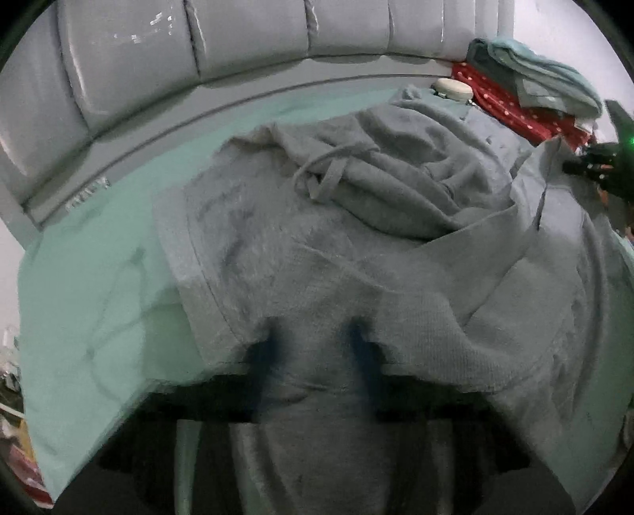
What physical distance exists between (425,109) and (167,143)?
384 millimetres

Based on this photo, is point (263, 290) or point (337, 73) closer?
point (263, 290)

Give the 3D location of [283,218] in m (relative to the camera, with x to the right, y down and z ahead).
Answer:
(-0.022, -0.033, 0.188)

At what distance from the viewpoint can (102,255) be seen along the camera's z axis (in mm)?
201

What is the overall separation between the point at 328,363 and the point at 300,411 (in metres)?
0.033

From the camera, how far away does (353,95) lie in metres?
0.389

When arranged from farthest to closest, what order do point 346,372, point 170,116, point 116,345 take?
point 170,116, point 116,345, point 346,372

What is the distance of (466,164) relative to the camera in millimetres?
198

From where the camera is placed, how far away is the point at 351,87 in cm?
37.5

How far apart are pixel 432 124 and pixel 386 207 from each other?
0.168 meters

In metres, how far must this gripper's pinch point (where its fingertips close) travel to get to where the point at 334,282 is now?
0.036

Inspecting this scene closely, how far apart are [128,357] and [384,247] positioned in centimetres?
22.5

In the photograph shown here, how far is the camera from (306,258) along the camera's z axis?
0.534 ft

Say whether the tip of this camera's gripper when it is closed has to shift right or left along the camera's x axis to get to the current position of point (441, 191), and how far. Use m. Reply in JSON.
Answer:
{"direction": "right", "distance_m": 0.109}

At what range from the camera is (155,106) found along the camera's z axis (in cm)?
23.1

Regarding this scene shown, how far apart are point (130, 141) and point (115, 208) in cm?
10.0

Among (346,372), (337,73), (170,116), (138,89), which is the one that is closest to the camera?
(346,372)

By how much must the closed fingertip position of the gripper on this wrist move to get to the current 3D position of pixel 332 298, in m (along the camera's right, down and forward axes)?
(0.014, -0.011, 0.019)

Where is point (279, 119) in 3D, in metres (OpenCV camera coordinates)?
(-0.048, -0.219, 0.329)

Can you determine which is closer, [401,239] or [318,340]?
[318,340]

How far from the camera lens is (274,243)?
0.569ft

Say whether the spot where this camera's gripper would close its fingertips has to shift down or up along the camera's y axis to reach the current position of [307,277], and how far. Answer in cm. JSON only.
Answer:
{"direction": "up", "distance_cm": 2.4}

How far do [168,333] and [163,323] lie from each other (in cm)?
1.1

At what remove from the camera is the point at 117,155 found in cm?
24.2

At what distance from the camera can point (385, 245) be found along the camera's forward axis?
17.5 cm

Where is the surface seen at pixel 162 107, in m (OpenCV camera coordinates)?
(-0.205, -0.212, 0.238)

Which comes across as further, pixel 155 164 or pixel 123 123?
pixel 155 164
